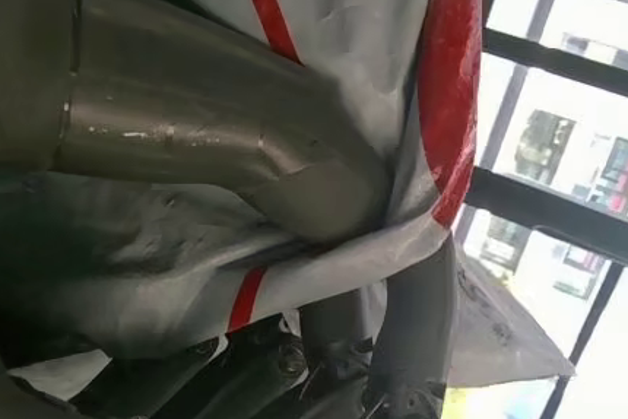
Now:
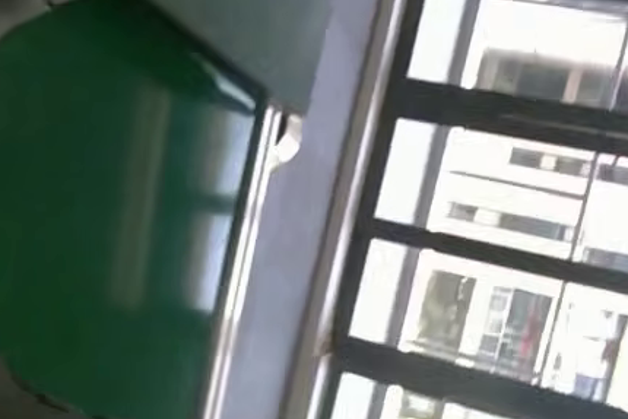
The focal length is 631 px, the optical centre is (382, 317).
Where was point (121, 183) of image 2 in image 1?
out of view
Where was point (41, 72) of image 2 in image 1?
out of view
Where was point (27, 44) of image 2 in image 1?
out of view
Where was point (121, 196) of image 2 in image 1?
out of view
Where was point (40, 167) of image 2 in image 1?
out of view
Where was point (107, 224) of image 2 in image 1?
out of view
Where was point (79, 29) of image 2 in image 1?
out of view
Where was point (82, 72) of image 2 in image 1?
out of view
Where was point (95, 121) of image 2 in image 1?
out of view
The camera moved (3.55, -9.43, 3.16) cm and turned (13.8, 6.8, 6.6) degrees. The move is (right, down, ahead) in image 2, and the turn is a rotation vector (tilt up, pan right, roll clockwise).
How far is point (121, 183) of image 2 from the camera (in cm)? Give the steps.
Match in image 1: out of view, so can't triangulate
Depth ~ 46.6 cm
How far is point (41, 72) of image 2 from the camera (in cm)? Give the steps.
Match in image 1: out of view, so can't triangulate
Depth ~ 37.0 cm
